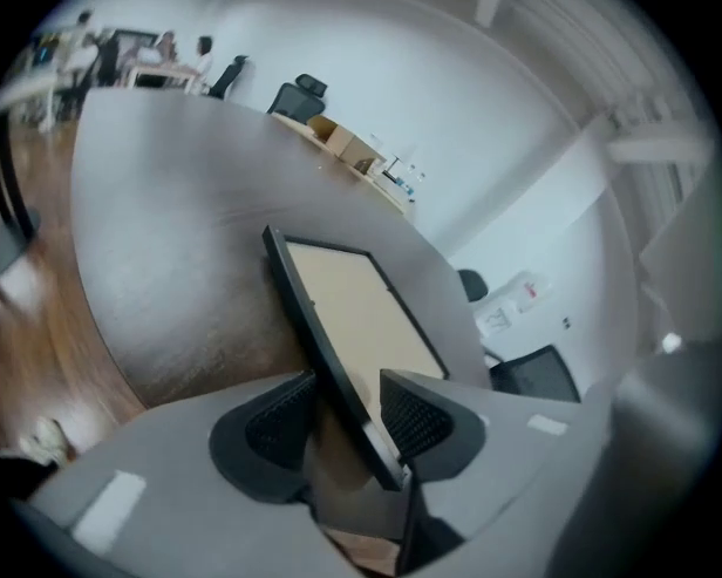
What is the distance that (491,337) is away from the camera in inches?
57.56

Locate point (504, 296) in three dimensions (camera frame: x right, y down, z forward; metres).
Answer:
(1.272, 0.064, 1.334)

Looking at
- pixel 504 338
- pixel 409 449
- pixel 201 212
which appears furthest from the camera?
pixel 504 338

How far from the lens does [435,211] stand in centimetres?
135.2

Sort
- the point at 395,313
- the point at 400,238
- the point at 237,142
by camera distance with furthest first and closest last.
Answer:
the point at 400,238 → the point at 237,142 → the point at 395,313

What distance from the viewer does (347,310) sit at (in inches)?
5.70

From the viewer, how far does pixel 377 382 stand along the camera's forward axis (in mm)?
126

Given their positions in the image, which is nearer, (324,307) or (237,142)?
(324,307)

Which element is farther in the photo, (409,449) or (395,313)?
(395,313)

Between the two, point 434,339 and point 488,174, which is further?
point 488,174

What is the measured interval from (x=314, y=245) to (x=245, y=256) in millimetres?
66

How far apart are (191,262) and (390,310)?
0.561ft

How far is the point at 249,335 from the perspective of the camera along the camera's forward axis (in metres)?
0.09

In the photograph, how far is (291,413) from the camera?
0.261 ft

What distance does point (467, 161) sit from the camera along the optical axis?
1.06 m

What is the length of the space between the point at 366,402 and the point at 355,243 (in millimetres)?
185

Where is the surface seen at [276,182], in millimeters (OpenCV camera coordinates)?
(-116, -147, 207)

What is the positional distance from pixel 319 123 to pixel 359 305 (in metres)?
1.00

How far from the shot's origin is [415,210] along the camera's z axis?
1.41m

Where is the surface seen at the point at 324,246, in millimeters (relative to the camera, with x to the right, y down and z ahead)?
(-36, -42, 170)

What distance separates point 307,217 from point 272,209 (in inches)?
1.72

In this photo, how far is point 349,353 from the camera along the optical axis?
5.00 inches

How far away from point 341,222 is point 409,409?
0.24m
